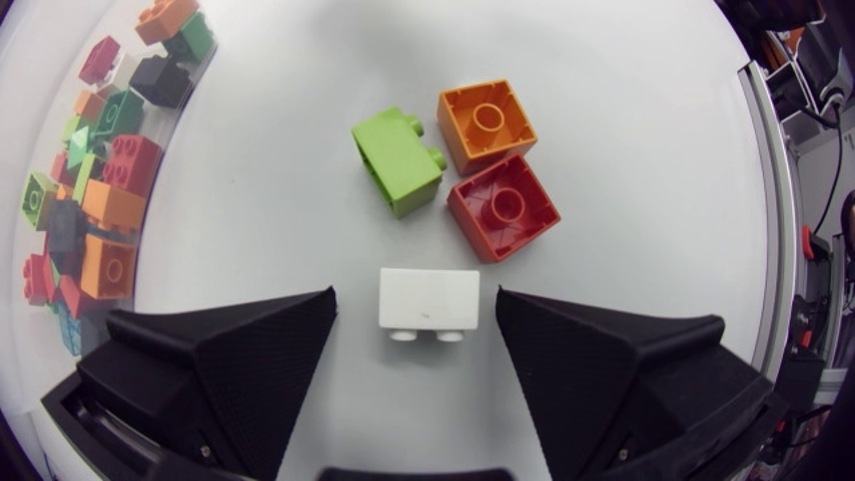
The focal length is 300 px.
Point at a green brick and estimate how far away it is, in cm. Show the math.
Position in the image: (397, 161)
Endpoints: (371, 175), (423, 145)
Apparent size = sqrt((423 - 371)**2 + (175 - 145)**2) = 60 px
True size ~ 2.0 cm
Distance from the camera = focal length * true size / apparent size = 300 * 2.0 / 60 = 10.0 cm
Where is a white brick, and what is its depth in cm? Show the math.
Position in the image: (428, 301)
Endpoints: (380, 304), (479, 306)
Apparent size = sqrt((479 - 380)**2 + (306 - 304)**2) = 99 px
True size ~ 3.1 cm
Distance from the camera = focal length * true size / apparent size = 300 * 3.1 / 99 = 9.4 cm
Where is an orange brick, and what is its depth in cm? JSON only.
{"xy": [488, 123], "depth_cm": 12.2}
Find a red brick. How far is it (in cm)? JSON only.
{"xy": [504, 205], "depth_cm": 11.5}
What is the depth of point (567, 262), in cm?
12.6
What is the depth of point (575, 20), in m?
0.157
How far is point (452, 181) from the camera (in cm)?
13.1
